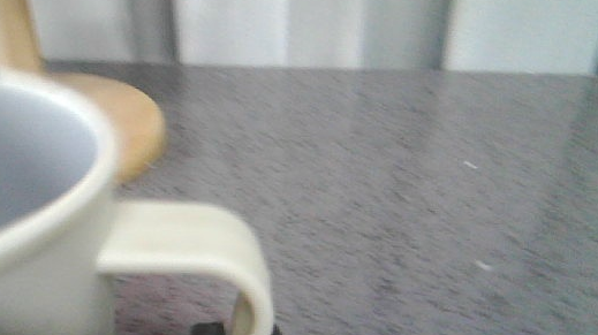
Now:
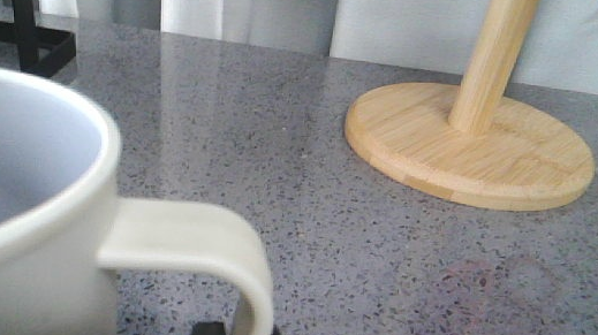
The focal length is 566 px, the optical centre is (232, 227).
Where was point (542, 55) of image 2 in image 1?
[196, 32]
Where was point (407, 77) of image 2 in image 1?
[58, 71]
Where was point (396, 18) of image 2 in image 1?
[44, 10]
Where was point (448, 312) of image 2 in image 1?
out of view
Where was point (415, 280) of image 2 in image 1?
out of view
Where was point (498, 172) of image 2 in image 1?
hidden
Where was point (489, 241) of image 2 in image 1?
out of view
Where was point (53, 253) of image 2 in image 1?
moved
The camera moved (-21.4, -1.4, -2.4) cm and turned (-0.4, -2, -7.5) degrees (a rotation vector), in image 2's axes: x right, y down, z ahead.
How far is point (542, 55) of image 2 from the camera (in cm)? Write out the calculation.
In image 1: (196, 32)
Lens distortion: small
With the camera's turn undone = (196, 32) rotated by (0.4, 2, 7.5) degrees = (242, 26)
Disparity in x = 242 - 542 = -300 px
Pixels from centre = 242 - 232 = 10 px
Depth = (focal length * move right - pixels from centre * move ahead) / disparity = (566 * (-21.4) - 10 * (-2.4)) / (-300) = (-12112.4 - (-24)) / (-300) = -12088.4 / (-300) = 40.3 cm
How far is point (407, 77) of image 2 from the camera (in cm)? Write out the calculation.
In image 1: (58, 71)
Lens distortion: small
With the camera's turn undone = (58, 71) rotated by (0.4, 2, 7.5) degrees = (101, 48)
Disparity in x = 101 - 407 = -306 px
Pixels from centre = 101 - 232 = -131 px
Depth = (focal length * move right - pixels from centre * move ahead) / disparity = (566 * (-21.4) - (-131) * (-2.4)) / (-306) = (-12112.4 - 314.4) / (-306) = -12426.8 / (-306) = 40.6 cm
